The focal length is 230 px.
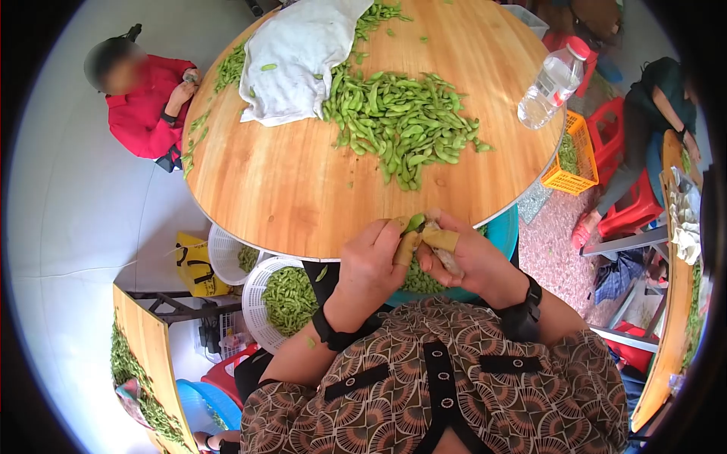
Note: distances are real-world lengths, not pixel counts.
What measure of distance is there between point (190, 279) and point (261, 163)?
897 mm

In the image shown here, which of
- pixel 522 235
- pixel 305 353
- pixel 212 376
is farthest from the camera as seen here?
pixel 522 235

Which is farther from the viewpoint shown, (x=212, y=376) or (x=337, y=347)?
(x=212, y=376)

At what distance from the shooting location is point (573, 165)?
3.052ft

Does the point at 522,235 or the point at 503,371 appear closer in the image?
the point at 503,371

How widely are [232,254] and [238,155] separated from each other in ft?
2.961

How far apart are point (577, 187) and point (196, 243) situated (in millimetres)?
2150

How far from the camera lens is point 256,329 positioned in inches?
34.61

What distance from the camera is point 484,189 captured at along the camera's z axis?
33.6 cm

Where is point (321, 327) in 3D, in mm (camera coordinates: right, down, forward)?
(-52, 134, 276)

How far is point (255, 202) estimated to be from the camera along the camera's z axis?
1.372 feet

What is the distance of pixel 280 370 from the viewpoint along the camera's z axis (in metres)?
0.274

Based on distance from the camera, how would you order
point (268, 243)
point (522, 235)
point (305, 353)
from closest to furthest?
point (305, 353)
point (268, 243)
point (522, 235)

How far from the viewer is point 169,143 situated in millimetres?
657

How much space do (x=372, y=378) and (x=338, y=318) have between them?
91 millimetres

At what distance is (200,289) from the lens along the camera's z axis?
92.2 cm

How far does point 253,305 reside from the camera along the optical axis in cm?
92.8

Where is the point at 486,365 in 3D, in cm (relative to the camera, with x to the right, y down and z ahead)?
(12.3, 14.2, 17.6)

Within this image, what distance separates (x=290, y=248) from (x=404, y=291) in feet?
0.925

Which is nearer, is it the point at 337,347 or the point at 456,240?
the point at 456,240

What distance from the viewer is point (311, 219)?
0.387m

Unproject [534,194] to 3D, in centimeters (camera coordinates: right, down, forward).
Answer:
(92.9, -15.7, 100.7)

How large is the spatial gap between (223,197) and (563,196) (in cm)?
156.1
